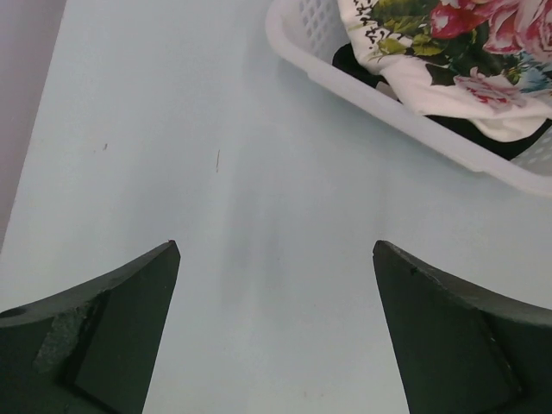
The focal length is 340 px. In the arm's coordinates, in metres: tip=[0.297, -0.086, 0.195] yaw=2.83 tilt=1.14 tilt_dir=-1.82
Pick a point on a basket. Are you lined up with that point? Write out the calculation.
Basket: at (305, 30)
Where the gripper would land if it went straight down: (304, 274)
Gap right in the picture ≈ 0.013 m
Gap up in the picture ≈ 0.211 m
Picture right, in the arm's axes = (cos(yaw), sin(yaw)) = (cos(2.83), sin(2.83)) = (-0.952, 0.307)
Picture up, in the arm's axes = (-sin(yaw), cos(yaw)) = (-0.307, -0.952)
Move = gap right × picture right + gap up × picture up = 0.013 × (-0.952, 0.307) + 0.211 × (-0.307, -0.952) = (-0.077, -0.197) m
Target = tip + move = (0.297, -0.086) + (-0.077, -0.197) = (0.220, -0.283) m
Length of the move = √((-0.077)² + (-0.197)²) = 0.212 m
Lined up (within 0.02 m)? 0.212 ≥ 0.02, so no
